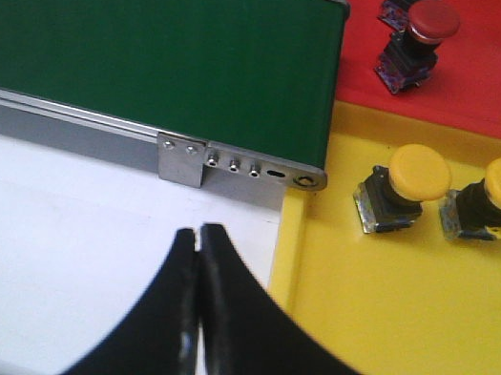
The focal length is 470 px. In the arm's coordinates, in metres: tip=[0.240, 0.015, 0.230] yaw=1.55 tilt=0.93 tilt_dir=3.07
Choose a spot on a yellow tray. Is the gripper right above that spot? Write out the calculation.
Yellow tray: pixel (408, 301)
Going straight down, the gripper lands at: (189, 369)
Error right in the picture ≈ 0.149 m
Error up in the picture ≈ 0.041 m
Picture right, in the arm's axes = (cos(yaw), sin(yaw)) = (cos(1.55), sin(1.55)) = (0.021, 1.000)
Picture up, in the arm's axes = (-sin(yaw), cos(yaw)) = (-1.000, 0.021)
Move = error right × picture right + error up × picture up = 0.149 × (0.021, 1.000) + 0.041 × (-1.000, 0.021) = (-0.038, 0.150) m
New position = tip + move = (0.240, 0.015) + (-0.038, 0.150) = (0.202, 0.165) m
Distance to move = √((-0.038)² + 0.150²) = 0.155 m
Lined up (within 0.02 m)? 0.155 ≥ 0.02, so no
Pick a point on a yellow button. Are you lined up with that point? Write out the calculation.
Yellow button: pixel (420, 174)
Going straight down, the gripper lands at: (189, 369)
Error right in the picture ≈ 0.138 m
Error up in the picture ≈ 0.097 m
Picture right, in the arm's axes = (cos(yaw), sin(yaw)) = (cos(1.55), sin(1.55)) = (0.021, 1.000)
Picture up, in the arm's axes = (-sin(yaw), cos(yaw)) = (-1.000, 0.021)
Move = error right × picture right + error up × picture up = 0.138 × (0.021, 1.000) + 0.097 × (-1.000, 0.021) = (-0.094, 0.140) m
New position = tip + move = (0.240, 0.015) + (-0.094, 0.140) = (0.146, 0.155) m
Distance to move = √((-0.094)² + 0.140²) = 0.169 m
Lined up (within 0.02 m)? 0.169 ≥ 0.02, so no
